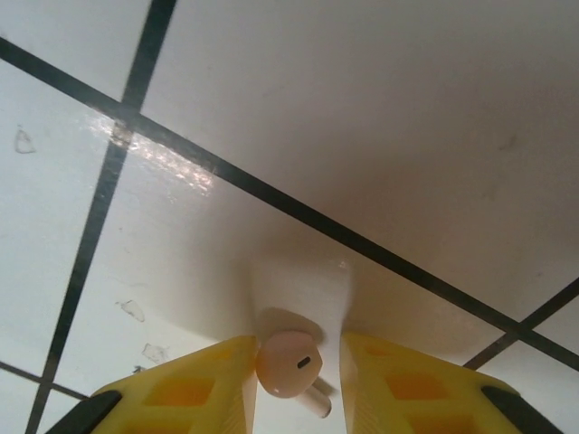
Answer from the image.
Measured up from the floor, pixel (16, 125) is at 0 cm.
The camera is 7 cm above the floor.
